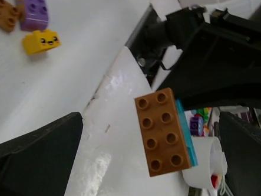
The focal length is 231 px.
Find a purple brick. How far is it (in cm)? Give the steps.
Pixel: (31, 4)
Opposite edges: (18, 7), (45, 1)
Span in pixels = √((45 - 18)² + (7 - 1)²) = 28 px
Real span ≈ 3.5 cm
Distance = focal length · real span / span in pixels = 231 · 3.5 / 28 = 28.9 cm
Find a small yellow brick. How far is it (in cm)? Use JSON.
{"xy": [41, 41], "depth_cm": 28.0}
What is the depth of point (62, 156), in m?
0.118
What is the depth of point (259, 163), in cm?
8.8
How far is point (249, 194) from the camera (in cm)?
9.8
